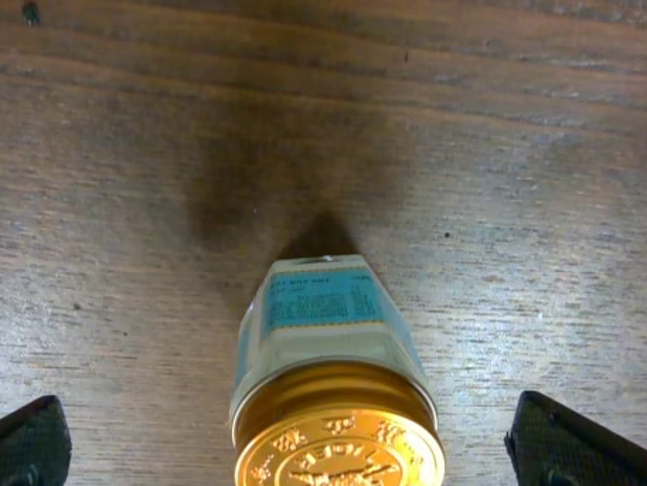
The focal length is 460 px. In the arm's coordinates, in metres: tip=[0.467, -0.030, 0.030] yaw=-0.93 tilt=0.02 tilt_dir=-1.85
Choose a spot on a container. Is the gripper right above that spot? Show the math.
Container: at (331, 404)
Going straight down, the gripper lands at: (289, 418)
Gap right in the image ≈ 0.007 m
Gap up in the image ≈ 0.016 m
Image right, in the arm's axes = (cos(yaw), sin(yaw)) = (cos(-0.93), sin(-0.93)) = (0.598, -0.802)
Image up, in the arm's axes = (-sin(yaw), cos(yaw)) = (0.802, 0.598)
Move = gap right * image right + gap up * image up = 0.007 * (0.598, -0.802) + 0.016 * (0.802, 0.598) = (0.017, 0.004) m
Goal = tip + move = (0.467, -0.030) + (0.017, 0.004) = (0.484, -0.026) m
Length of the move = sqrt(0.017^2 + 0.004^2) = 0.017 m
Lined up (within 0.02 m)? 0.017 < 0.02, so yes
